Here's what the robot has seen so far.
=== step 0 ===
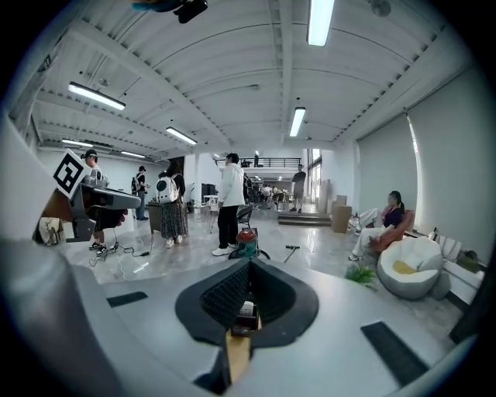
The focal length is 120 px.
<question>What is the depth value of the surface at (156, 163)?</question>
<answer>5.06 metres</answer>
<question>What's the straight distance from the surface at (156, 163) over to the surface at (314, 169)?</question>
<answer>7.85 metres</answer>
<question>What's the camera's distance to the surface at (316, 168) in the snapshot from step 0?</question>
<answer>4.66 metres</answer>
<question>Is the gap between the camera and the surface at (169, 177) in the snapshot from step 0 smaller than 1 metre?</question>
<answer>nope</answer>
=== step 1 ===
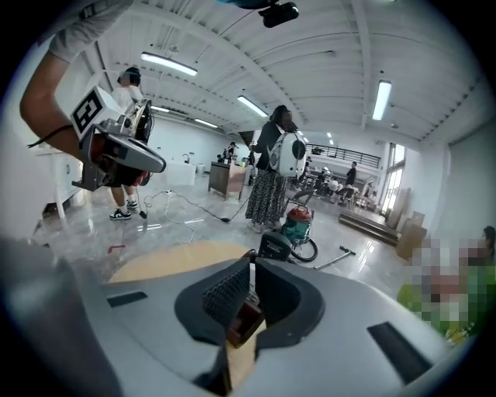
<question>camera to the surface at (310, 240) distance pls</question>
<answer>1.44 metres</answer>
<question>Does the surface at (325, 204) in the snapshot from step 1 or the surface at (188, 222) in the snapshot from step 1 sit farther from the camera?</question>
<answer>the surface at (325, 204) in the snapshot from step 1</answer>
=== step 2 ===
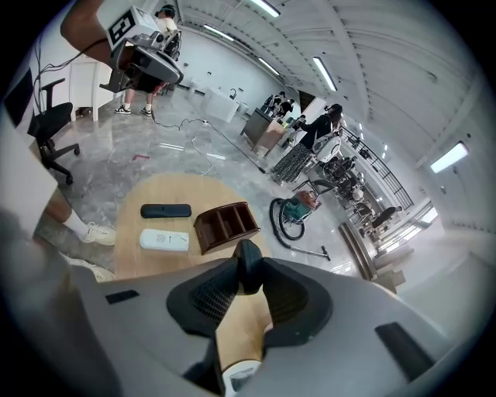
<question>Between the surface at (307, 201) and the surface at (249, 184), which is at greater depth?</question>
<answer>the surface at (249, 184)</answer>
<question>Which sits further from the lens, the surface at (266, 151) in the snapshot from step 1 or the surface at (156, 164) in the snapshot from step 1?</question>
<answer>the surface at (266, 151) in the snapshot from step 1</answer>
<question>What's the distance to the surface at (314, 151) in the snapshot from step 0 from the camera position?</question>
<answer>4.73 metres</answer>
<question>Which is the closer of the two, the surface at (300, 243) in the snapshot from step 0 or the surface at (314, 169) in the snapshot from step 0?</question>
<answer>the surface at (300, 243) in the snapshot from step 0</answer>
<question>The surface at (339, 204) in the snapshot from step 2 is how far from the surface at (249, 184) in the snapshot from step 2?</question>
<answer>3.24 metres</answer>
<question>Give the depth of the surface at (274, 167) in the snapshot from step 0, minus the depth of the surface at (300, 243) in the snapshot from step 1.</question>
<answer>3.81 metres</answer>
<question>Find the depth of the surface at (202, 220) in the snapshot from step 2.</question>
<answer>0.32 metres</answer>
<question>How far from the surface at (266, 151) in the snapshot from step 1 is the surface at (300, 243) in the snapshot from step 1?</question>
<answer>1.15 metres</answer>
